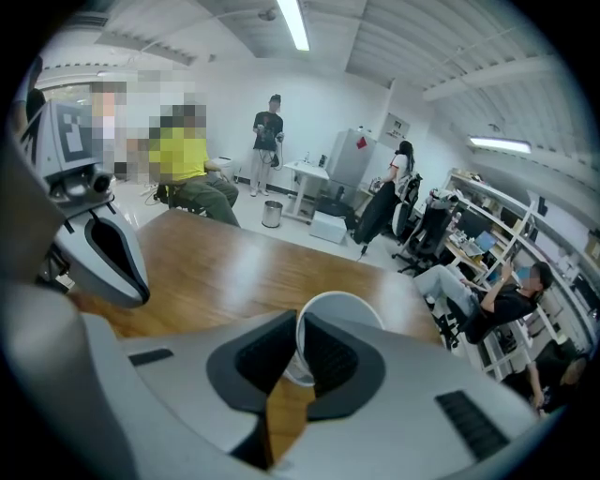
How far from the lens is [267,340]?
0.261 ft

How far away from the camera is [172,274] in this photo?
10.05 inches

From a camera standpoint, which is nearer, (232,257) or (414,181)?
(232,257)

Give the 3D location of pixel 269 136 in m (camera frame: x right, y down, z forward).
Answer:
(-0.505, -1.700, 2.023)

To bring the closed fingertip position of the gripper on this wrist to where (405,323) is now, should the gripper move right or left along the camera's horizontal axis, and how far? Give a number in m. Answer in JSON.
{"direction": "right", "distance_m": 0.300}

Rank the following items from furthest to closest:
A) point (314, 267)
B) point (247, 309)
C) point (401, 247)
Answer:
point (401, 247), point (314, 267), point (247, 309)

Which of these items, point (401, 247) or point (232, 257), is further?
point (401, 247)

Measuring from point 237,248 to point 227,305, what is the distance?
0.171m

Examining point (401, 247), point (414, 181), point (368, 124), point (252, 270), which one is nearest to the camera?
point (252, 270)

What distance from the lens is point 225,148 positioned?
2549mm

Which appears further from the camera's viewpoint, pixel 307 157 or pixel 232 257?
pixel 307 157

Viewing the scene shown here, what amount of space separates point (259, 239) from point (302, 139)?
2678 millimetres

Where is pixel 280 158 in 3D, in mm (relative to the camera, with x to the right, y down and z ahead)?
(-379, -1576, 2565)

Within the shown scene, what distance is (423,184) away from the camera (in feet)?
7.313

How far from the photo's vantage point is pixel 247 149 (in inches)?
100.21

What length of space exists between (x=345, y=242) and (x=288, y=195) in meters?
1.608

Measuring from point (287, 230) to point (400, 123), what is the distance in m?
2.705

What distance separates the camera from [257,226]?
1.787 m

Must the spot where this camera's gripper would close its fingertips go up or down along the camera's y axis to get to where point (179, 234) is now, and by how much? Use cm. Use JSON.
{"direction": "up", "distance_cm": 6.4}

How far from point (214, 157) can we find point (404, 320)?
12.612 feet

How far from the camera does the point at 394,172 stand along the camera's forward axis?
4.789ft

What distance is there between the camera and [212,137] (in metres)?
2.422

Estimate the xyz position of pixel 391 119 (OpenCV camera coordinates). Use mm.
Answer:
(1569, -2043, 1732)

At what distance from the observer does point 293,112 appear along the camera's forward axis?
2.078 meters

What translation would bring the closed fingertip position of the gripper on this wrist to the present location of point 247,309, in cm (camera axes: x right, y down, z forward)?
(-9.9, 9.0, 14.8)

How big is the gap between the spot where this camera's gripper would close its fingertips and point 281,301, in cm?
20.6

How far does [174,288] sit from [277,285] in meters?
0.230
